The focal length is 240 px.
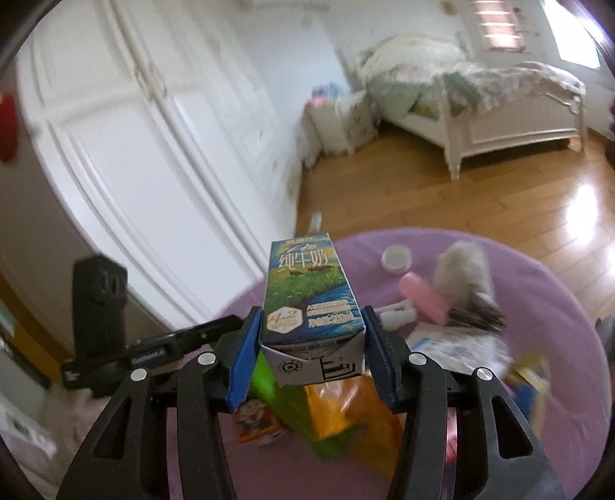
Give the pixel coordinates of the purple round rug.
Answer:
[538, 300]

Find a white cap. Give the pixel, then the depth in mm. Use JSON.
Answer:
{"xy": [396, 258], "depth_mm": 308}

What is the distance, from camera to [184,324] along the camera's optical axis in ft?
1.525

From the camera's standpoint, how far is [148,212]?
44.4 cm

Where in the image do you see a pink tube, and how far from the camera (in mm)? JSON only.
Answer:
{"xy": [423, 300], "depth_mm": 220}

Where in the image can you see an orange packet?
(346, 408)

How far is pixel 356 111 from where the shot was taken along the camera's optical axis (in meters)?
2.202

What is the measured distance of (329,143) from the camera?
246.4cm

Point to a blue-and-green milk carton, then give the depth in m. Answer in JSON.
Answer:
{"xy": [308, 300], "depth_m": 0.116}

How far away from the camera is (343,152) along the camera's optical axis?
2.433m

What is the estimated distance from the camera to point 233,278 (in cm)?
70.2

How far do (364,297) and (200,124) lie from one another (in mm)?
801

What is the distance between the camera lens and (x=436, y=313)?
0.199 m

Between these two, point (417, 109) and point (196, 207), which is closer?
point (196, 207)

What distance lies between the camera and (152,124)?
47.4cm

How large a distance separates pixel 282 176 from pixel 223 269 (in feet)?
3.560

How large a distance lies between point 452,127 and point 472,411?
156.4 cm

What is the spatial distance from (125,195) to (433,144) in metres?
2.258

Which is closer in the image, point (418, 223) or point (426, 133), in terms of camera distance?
point (418, 223)

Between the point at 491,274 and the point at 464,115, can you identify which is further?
the point at 464,115

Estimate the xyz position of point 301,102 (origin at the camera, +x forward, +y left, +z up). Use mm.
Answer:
(2287, 85, 1738)

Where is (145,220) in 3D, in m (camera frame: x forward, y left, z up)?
(0.429, 0.358, 0.078)
